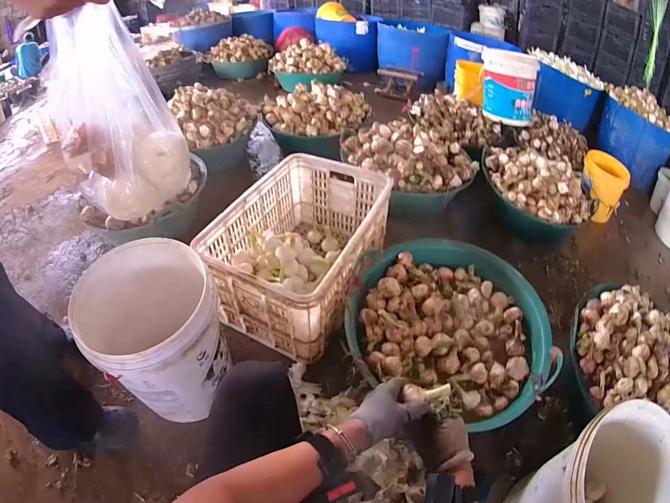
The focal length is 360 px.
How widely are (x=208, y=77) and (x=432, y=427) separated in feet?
9.514

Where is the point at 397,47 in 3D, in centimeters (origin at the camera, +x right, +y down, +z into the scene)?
(47.9, -140.1, 219.7)

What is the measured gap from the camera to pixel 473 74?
71.37 inches

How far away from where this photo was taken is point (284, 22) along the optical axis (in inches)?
106.34

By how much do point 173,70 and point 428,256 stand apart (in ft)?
5.369

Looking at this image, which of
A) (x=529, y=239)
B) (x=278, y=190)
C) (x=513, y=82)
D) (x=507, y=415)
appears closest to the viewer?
(x=507, y=415)

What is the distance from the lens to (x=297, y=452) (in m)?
0.361

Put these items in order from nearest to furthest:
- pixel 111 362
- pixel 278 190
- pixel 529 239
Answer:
pixel 111 362 < pixel 278 190 < pixel 529 239

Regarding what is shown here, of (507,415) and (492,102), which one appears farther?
(492,102)

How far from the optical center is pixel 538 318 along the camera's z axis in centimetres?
83.6

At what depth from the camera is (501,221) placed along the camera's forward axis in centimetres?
128.1

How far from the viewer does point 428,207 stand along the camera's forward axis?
1.237 m

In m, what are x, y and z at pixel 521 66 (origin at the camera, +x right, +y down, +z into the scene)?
(0.891, -0.820, 1.333)

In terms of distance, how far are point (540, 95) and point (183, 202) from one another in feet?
7.523

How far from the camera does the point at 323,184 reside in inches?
45.97

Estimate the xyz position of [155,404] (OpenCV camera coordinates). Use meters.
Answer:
(-0.384, 0.344, 0.669)

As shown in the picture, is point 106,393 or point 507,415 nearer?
point 507,415

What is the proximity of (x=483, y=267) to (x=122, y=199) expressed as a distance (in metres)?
0.899

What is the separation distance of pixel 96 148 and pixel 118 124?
43 millimetres

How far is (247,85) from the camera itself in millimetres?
2470

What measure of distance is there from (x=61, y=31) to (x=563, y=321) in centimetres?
143.0

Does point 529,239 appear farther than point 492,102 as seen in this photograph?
No

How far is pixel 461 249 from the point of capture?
972 millimetres
